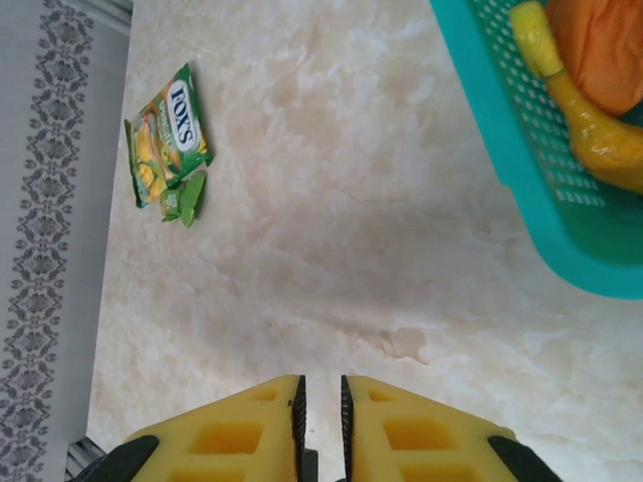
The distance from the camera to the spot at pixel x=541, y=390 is 257 millimeters.
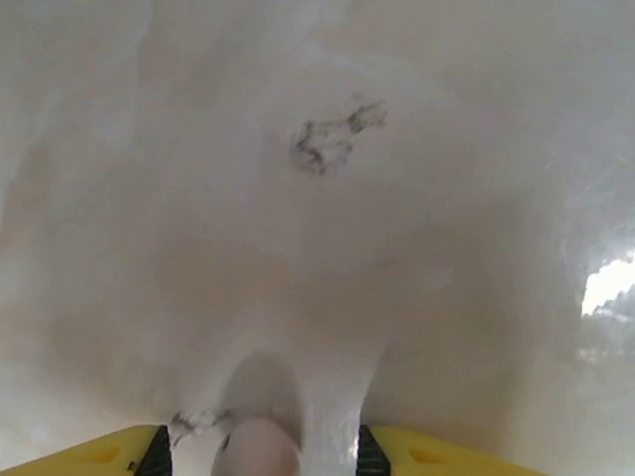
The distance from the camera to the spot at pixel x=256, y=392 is 93 millimeters.
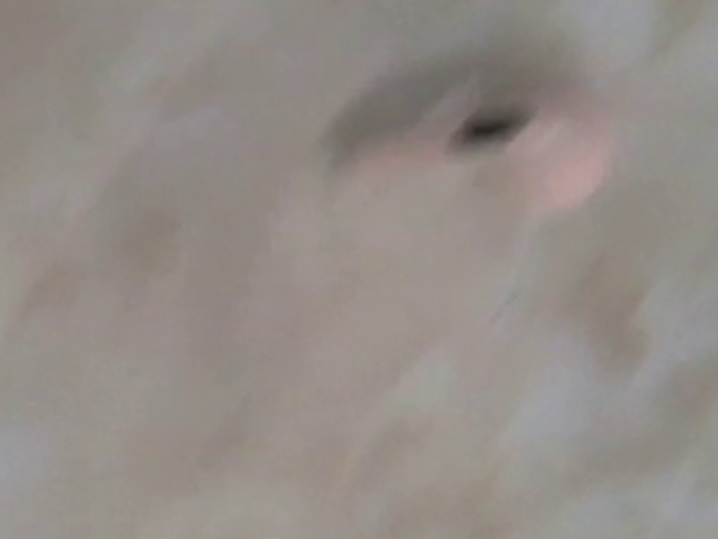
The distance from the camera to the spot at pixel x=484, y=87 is 151 millimeters.
